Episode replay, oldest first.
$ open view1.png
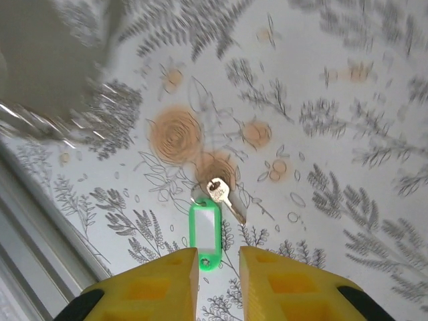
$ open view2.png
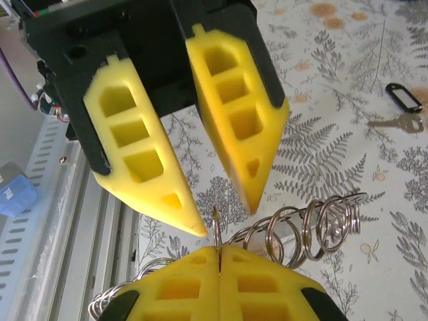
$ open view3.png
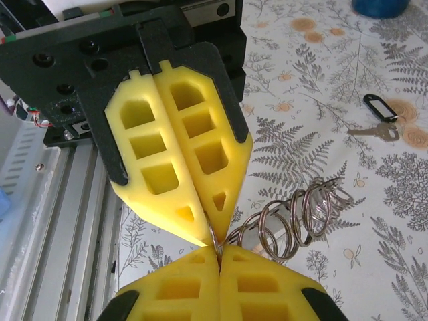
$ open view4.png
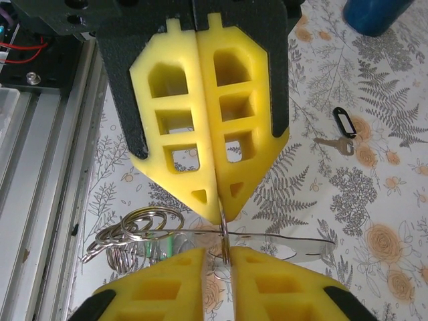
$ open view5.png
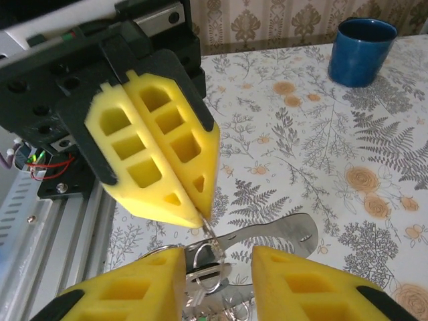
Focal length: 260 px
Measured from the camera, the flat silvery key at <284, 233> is twenty-nine centimetres away.
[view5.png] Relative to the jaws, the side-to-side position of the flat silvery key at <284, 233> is eight centimetres to the right.
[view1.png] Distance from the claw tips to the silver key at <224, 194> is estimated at eight centimetres.
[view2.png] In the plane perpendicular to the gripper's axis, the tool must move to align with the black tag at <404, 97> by twenty-one centimetres to the right and one centimetre up.
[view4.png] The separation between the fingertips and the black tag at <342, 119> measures thirty-one centimetres.
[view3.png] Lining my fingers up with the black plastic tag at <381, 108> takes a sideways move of nineteen centimetres to the right.
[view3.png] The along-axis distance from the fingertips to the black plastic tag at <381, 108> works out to twenty-three centimetres.
